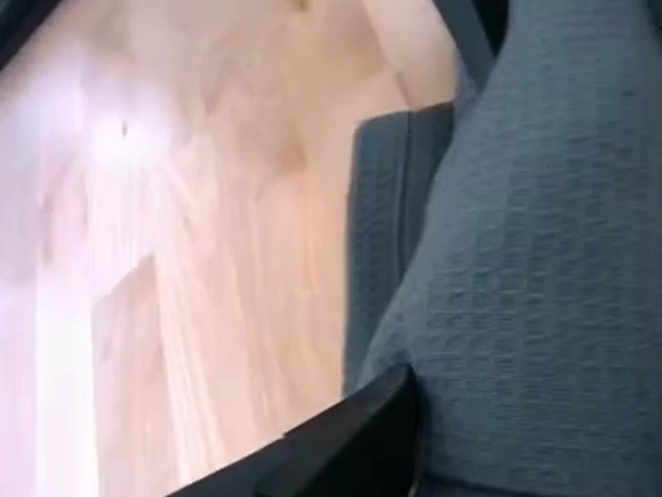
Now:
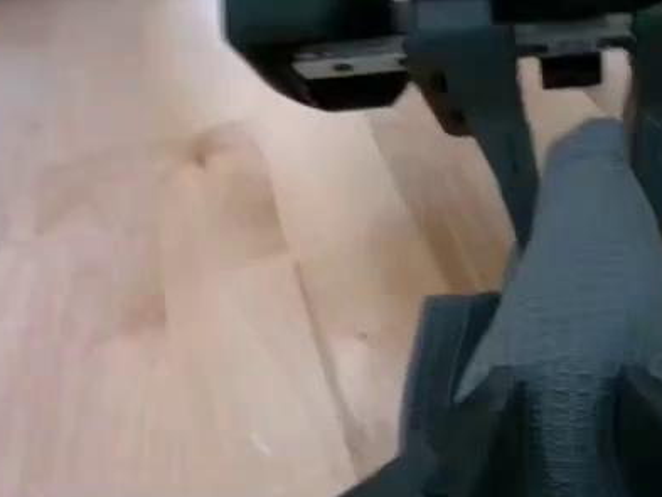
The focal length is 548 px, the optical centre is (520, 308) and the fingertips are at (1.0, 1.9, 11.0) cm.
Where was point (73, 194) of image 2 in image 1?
[224, 70]
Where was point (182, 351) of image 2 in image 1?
[322, 179]
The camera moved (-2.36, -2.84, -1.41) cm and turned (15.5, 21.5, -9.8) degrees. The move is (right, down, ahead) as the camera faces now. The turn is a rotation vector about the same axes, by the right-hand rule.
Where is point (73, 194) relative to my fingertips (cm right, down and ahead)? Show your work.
Match in image 1: (224, 70)
Lens distortion: small
Without the rotation = (224, 70) rotated by (-15.5, -21.5, 9.8) degrees = (-21, 112)
Disparity in x = -21 - 73 = -94 px
Pixels from centre = -21 - 520 = -541 px
Depth = (focal length · move right - pixels from centre · move ahead) / disparity = (548 · (-2.36) - (-541) · (-1.41)) / (-94) = (-1293.28 - 762.81) / (-94) = -2056.09 / (-94) = 21.9 cm
Right of the camera ≈ -18.2 cm
Down from the camera ≈ -4.6 cm
From the fingertips = (right, down, depth) - fingertips = (-18.2, -4.6, 21.9) - (1.0, 1.9, 11.0) = (-19.2, -6.5, 10.9) cm
Between the fingers? no
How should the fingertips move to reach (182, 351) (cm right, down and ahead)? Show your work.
Match in image 1: (322, 179)
Lens distortion: small
Without the rotation = (322, 179) rotated by (-15.5, -21.5, 9.8) degrees = (73, 261)
Disparity in x = 73 - 182 = -109 px
Pixels from centre = 73 - 520 = -447 px
Depth = (focal length · move right - pixels from centre · move ahead) / disparity = (548 · (-2.36) - (-447) · (-1.41)) / (-109) = (-1293.28 - 630.27) / (-109) = -1923.55 / (-109) = 17.6 cm
Right of the camera = (x - centre x) · depth / focal length = (182 - 520) · 17.6 / 548 = -10.9 cm
Down from the camera = (y - centre y) · depth / focal length = (351 - 308) · 17.6 / 548 = 1.4 cm
From the fingertips = (right, down, depth) - fingertips = (-10.9, 1.4, 17.6) - (1.0, 1.9, 11.0) = (-11.9, -0.5, 6.6) cm
Between the fingers? no
